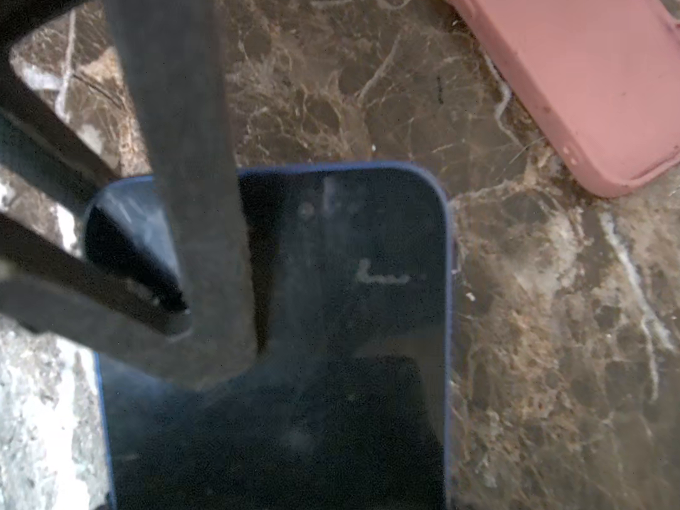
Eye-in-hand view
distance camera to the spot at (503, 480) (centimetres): 13.3
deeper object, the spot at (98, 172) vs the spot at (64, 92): spot at (64, 92)
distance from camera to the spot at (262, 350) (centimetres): 8.2
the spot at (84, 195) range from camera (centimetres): 8.3
